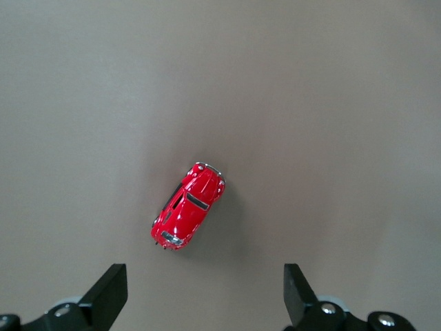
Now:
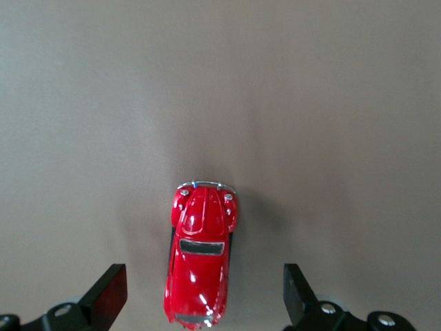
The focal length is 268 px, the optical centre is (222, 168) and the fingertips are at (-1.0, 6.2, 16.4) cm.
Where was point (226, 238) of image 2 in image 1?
[210, 204]
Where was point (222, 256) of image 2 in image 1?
[206, 212]
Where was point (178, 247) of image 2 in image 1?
[185, 196]
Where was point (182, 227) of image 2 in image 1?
[191, 186]
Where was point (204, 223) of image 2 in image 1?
[203, 190]
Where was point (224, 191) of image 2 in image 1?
[220, 178]
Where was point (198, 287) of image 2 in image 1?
[184, 222]
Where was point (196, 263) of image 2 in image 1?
[190, 209]
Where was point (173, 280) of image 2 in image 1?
[171, 212]
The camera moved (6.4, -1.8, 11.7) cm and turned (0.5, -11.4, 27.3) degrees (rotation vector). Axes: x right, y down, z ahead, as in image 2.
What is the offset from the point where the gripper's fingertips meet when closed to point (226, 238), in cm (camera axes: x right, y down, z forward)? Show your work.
In image 1: (210, 204)
Lens distortion: small
Corrected for the turn = (210, 204) rotated by (-0.5, 11.4, -27.3) degrees = (281, 196)
Disparity in x = 281 − 226 = 55 px
Pixels from centre = 281 − 222 = 59 px
Depth = (focal length × move right − pixels from centre × move ahead) / disparity = (268 × 6.4 − 59 × 11.7) / 55 = (1715.2 − 690.3) / 55 = 1024.9 / 55 = 18.6 cm
Right of the camera = (x − centre x) × depth / focal length = (226 − 222) × 18.6 / 268 = 0.3 cm
Down from the camera = (y − centre y) × depth / focal length = (238 − 168) × 18.6 / 268 = 4.9 cm
Offset = (right, down, depth) − fingertips = (0.3, 4.9, 18.6) − (-1.0, 6.2, 16.4) = (1.3, -1.3, 2.2) cm
Between the fingers? no
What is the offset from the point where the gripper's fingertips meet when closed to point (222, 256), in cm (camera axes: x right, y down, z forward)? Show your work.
In image 1: (206, 212)
Lens distortion: small
Corrected for the turn = (206, 212) rotated by (-0.5, 11.4, -27.3) degrees = (281, 205)
Disparity in x = 281 − 222 = 59 px
Pixels from centre = 281 − 222 = 59 px
Depth = (focal length × move right − pixels from centre × move ahead) / disparity = (268 × 6.4 − 59 × 11.7) / 59 = (1715.2 − 690.3) / 59 = 1024.9 / 59 = 17.4 cm
Right of the camera = (x − centre x) × depth / focal length = (222 − 222) × 17.4 / 268 = 0.0 cm
Down from the camera = (y − centre y) × depth / focal length = (256 − 168) × 17.4 / 268 = 5.7 cm
Offset = (right, down, depth) − fingertips = (0.0, 5.7, 17.4) − (-1.0, 6.2, 16.4) = (1.0, -0.5, 1.0) cm
Between the fingers? maybe
